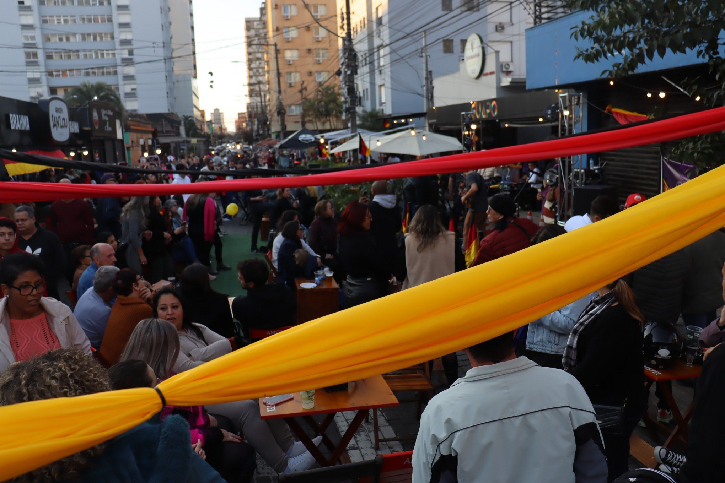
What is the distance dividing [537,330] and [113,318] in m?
3.09

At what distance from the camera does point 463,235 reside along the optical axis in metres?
9.26

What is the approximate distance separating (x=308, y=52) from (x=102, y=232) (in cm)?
7685

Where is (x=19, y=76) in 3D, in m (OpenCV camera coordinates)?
(-44.05, -21.22, 73.62)

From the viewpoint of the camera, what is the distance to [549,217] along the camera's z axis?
1170 cm

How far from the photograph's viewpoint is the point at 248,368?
1.58 m

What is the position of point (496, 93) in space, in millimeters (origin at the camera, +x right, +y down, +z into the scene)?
(5553, -6158, 23828)

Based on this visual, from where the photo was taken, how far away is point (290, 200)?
1161cm

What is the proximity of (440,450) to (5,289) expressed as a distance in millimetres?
2879

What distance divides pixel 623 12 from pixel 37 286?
489cm

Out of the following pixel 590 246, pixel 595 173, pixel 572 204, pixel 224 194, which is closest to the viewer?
pixel 590 246

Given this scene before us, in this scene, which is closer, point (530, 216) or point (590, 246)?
point (590, 246)

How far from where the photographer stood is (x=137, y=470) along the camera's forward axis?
5.78ft

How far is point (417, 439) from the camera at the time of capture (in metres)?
1.93

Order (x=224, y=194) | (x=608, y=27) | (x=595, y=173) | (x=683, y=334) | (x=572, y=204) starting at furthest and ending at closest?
(x=224, y=194)
(x=595, y=173)
(x=572, y=204)
(x=683, y=334)
(x=608, y=27)

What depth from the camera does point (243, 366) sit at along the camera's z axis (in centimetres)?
158

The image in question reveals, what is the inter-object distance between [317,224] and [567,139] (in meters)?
5.94

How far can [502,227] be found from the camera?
5.22 m

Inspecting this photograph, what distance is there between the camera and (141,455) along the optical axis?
1.80 meters

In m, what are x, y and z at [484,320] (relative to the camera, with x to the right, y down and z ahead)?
(0.36, 0.23, 1.68)

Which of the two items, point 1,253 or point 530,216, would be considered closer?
point 1,253

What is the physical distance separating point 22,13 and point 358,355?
8923cm

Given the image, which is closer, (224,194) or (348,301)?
(348,301)
